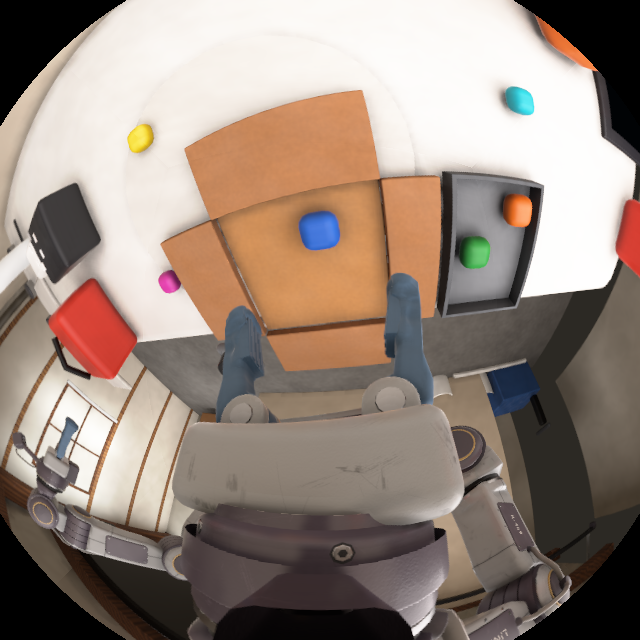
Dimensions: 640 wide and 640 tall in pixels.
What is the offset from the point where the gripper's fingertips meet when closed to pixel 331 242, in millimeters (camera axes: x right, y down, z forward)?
(12, -66, 86)

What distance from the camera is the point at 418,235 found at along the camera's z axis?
0.206 meters

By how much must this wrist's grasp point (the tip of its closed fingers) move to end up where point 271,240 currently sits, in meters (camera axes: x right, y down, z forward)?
(-0.054, -0.081, 0.115)

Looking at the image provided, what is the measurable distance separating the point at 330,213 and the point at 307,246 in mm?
40

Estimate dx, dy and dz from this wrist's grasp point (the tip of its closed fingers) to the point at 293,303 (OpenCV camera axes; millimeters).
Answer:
(-35, -13, 174)

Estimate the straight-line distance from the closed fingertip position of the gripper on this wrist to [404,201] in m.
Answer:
0.147

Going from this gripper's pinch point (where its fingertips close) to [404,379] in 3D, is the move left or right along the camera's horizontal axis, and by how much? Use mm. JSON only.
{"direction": "right", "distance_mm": 27}

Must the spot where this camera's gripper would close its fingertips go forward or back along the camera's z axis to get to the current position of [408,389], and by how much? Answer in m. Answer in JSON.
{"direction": "back", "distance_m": 0.060}

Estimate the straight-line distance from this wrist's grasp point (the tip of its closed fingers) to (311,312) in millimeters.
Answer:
183

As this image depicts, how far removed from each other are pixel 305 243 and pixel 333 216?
38 millimetres

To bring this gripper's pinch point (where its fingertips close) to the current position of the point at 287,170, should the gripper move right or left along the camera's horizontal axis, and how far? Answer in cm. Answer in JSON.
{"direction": "left", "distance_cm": 2.9}

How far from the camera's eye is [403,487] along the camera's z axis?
0.104ft

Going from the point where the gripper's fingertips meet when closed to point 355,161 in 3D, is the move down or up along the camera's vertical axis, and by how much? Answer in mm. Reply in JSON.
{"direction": "up", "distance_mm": 133}

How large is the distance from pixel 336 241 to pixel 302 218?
0.132 ft

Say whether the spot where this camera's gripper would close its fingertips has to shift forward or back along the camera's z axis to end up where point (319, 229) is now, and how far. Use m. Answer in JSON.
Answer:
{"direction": "forward", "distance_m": 0.076}

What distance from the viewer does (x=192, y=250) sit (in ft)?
0.769

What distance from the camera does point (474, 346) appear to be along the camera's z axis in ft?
5.548

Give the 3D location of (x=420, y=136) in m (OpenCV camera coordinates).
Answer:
(0.099, -0.181, 0.154)

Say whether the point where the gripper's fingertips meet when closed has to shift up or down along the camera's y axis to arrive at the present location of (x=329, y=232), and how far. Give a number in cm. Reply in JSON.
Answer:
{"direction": "up", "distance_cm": 7.4}

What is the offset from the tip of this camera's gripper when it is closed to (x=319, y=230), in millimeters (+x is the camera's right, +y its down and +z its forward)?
(0, -75, 77)
